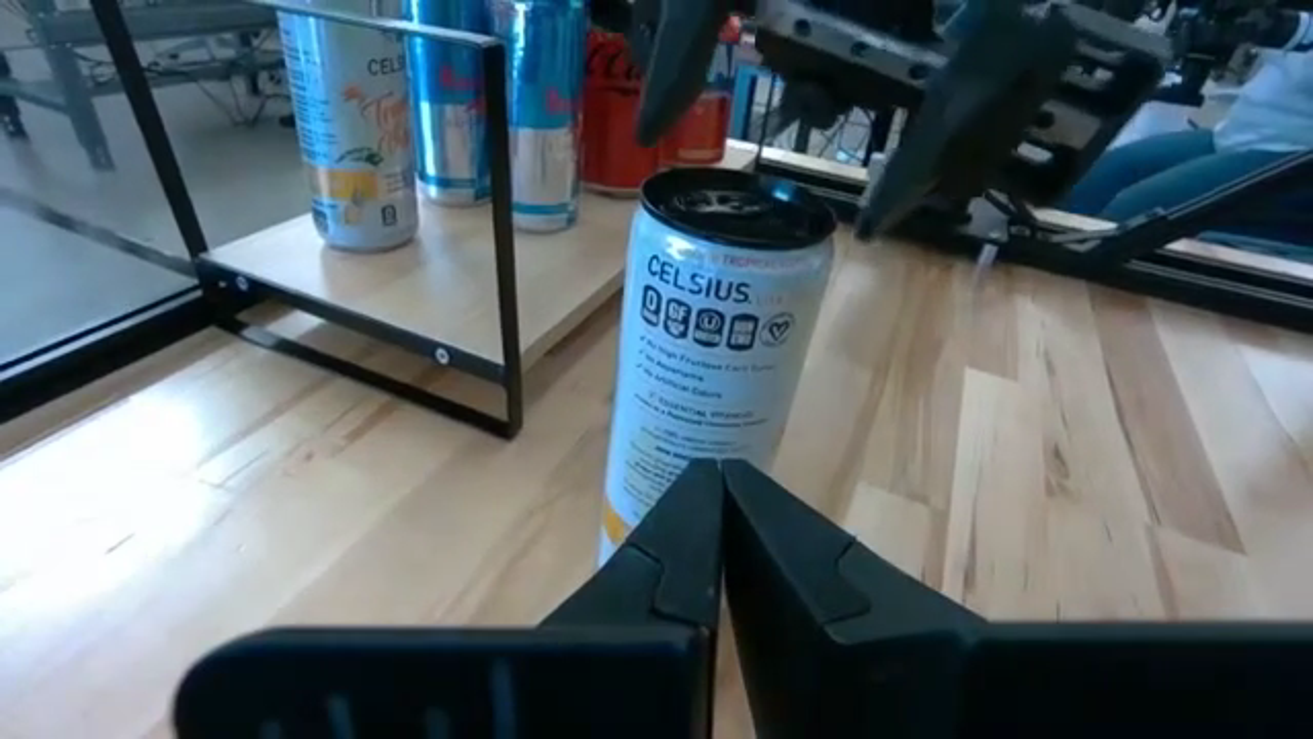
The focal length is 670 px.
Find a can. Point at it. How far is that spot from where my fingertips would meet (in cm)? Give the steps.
Where the fingertips would meet: at (723, 492), depth: about 11.0 cm
Can: at (343, 60), depth: about 31.9 cm
Forward = object depth - fingertip depth = 31.9 - 11.0 = 20.9 cm
Right of the fingertips: about -16.4 cm
Down from the fingertips: about -17.1 cm
Straight-line distance = sqrt(forward^2 + right^2 + down^2) = sqrt(20.9^2 + (-16.4)^2 + (-17.1)^2) = 31.6 cm
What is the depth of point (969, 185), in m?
0.215
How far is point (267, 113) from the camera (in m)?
3.458
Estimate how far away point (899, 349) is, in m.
0.430
